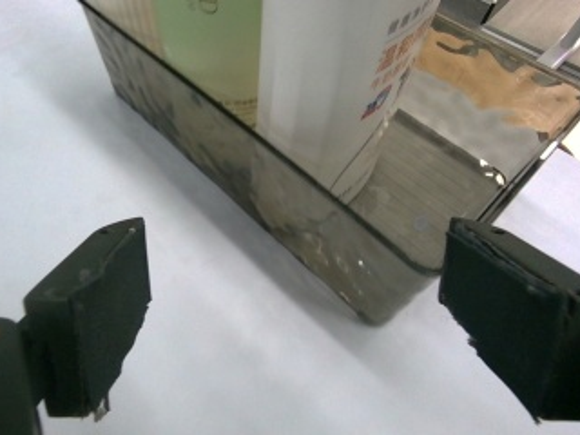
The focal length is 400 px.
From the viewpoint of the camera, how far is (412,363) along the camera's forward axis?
0.210 m

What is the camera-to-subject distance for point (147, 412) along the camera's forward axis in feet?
0.606

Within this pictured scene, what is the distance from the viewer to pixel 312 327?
214 mm

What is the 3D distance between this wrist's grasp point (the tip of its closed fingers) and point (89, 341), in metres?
0.060

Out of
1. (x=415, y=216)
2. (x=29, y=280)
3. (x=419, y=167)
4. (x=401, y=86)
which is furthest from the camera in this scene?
(x=419, y=167)

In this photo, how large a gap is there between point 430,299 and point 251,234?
11.0cm

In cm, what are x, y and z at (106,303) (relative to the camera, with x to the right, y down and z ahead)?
(-3.5, 1.6, 7.2)

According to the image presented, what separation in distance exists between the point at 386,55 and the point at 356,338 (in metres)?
0.140

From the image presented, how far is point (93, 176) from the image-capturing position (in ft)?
0.827

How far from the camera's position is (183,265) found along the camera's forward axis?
225 mm

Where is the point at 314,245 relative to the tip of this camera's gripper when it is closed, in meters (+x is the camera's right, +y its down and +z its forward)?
(0.012, 0.008, 0.091)

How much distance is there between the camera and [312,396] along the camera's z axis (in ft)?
0.645

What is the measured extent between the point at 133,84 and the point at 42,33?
15.2 centimetres

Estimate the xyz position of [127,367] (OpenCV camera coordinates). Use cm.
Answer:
(-8.3, 7.6, 19.4)

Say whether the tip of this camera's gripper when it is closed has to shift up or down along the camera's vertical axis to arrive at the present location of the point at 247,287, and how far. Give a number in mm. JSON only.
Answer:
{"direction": "down", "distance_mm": 33}

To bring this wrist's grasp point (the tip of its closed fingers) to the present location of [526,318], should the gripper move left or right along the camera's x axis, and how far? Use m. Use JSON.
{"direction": "right", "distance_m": 0.042}

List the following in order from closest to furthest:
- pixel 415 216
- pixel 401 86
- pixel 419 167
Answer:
1. pixel 401 86
2. pixel 415 216
3. pixel 419 167

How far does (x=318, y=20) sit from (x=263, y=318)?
148 mm

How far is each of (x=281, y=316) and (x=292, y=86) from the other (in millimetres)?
122

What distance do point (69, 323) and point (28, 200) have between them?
0.222 metres

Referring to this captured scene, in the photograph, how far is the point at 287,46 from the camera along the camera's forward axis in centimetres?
14.4

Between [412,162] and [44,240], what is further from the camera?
[412,162]

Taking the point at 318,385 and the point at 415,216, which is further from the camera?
the point at 415,216

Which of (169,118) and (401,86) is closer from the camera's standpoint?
(401,86)

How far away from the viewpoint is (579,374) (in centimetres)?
6.9

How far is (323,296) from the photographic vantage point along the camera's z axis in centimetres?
22.4

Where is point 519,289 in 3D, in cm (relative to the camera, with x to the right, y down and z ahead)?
(4.1, 1.3, 7.4)
